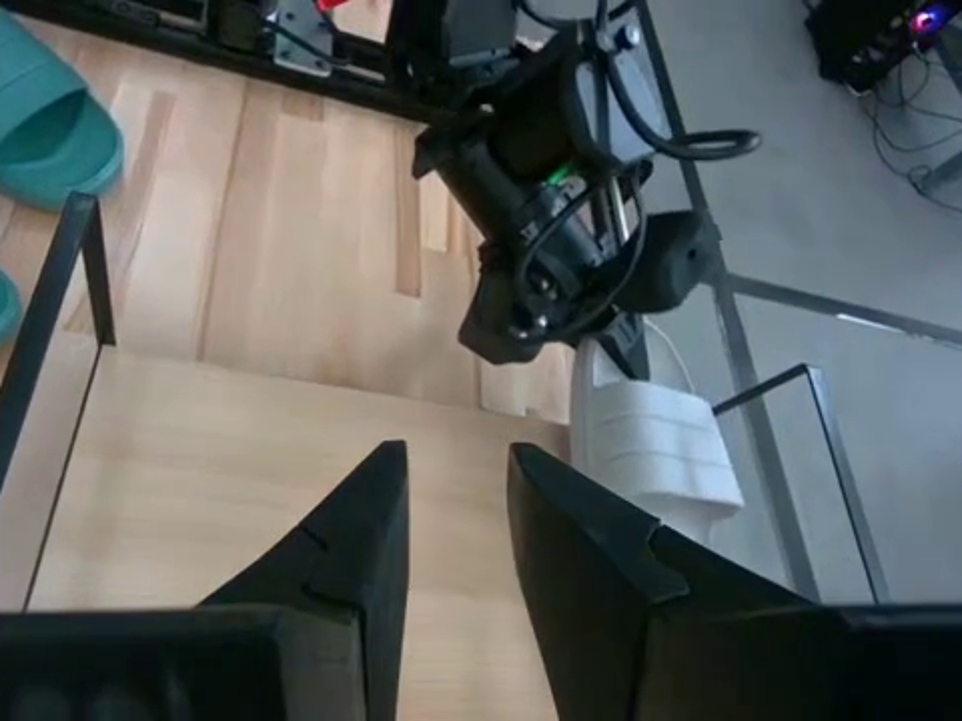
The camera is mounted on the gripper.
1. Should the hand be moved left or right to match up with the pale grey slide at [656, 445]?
right
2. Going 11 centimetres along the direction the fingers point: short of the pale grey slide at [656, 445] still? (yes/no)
yes
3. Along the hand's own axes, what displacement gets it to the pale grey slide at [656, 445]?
right 13.8 centimetres, then down 13.3 centimetres, then forward 25.5 centimetres
